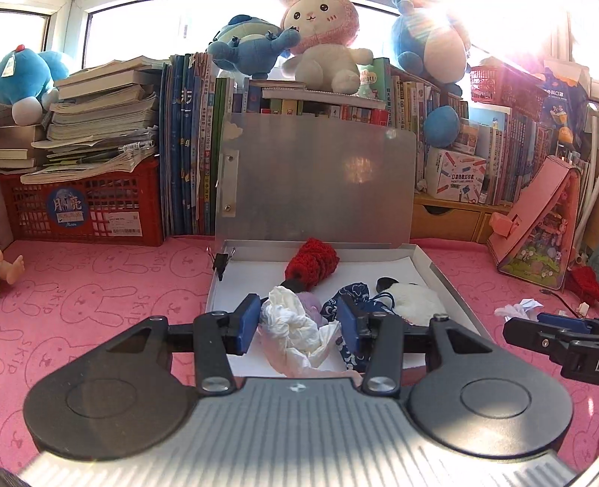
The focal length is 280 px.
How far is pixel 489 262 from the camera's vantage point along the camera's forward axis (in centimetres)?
47.0

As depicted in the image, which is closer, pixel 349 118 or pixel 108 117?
pixel 108 117

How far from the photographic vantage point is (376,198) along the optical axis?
43.7 centimetres

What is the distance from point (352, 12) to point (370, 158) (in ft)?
0.969

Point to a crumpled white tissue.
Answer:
(288, 326)

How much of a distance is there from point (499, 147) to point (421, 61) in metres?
0.244

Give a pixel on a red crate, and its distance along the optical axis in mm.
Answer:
[82,210], 369 mm

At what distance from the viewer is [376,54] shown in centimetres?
44.7

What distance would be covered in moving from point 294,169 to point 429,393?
393mm

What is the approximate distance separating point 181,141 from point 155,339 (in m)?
0.371

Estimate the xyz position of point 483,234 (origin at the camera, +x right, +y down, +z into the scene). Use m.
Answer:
(0.399, -0.002, 0.516)

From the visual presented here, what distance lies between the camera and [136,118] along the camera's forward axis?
31.9 cm

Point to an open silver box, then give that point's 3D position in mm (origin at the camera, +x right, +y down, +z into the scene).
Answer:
(436, 274), at (195, 54, 362)

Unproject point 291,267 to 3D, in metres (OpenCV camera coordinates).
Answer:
(-0.009, 0.038, 0.330)

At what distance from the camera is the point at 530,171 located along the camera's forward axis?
1.676 feet

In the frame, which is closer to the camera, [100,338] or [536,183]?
[100,338]

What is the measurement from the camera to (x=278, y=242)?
0.392 metres

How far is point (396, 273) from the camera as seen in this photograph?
0.398 m

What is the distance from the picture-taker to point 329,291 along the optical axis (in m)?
0.352

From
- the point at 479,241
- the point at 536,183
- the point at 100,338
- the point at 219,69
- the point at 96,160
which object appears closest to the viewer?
the point at 100,338
